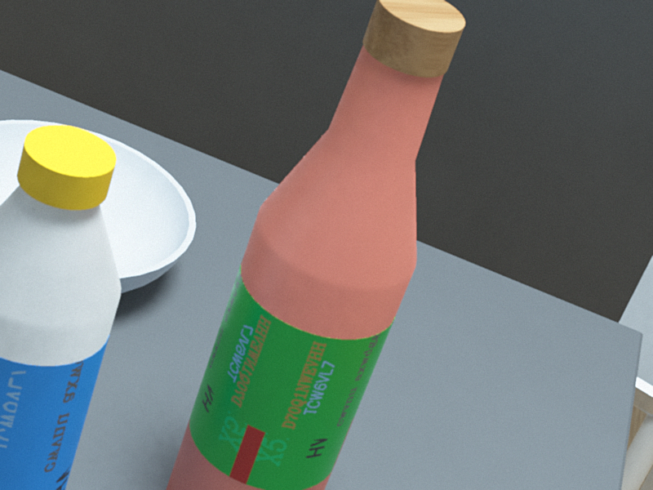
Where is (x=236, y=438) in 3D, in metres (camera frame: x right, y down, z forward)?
(-0.034, 0.072, 0.568)

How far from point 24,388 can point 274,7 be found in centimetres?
51.3

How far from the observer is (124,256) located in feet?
2.415

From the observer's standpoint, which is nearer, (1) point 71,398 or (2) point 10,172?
(1) point 71,398

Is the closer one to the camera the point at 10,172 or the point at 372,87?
the point at 372,87

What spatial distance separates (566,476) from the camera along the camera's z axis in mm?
707

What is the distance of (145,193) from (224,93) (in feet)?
0.875

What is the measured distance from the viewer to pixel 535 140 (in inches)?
38.34

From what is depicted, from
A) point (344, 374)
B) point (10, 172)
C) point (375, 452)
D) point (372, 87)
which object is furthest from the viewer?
point (10, 172)

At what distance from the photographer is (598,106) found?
0.953m

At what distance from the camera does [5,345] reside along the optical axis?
49.9 cm

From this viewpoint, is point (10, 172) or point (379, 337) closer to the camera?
point (379, 337)

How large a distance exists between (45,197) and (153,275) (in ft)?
0.684

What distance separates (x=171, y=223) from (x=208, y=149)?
0.300 metres

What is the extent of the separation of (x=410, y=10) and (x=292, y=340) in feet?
0.407

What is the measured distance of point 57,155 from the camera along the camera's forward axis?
48.5 centimetres

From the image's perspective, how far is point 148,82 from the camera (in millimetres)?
1024

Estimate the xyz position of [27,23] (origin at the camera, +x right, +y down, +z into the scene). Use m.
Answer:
(-0.201, -0.149, 1.026)

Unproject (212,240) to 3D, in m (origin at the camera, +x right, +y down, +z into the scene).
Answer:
(-0.058, -0.002, 0.779)

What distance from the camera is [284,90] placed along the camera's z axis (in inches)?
39.44

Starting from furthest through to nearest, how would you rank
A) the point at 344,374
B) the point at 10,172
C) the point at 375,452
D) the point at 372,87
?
the point at 10,172, the point at 375,452, the point at 344,374, the point at 372,87

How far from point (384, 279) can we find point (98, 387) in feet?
0.593

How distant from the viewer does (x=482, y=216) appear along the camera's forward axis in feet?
3.309
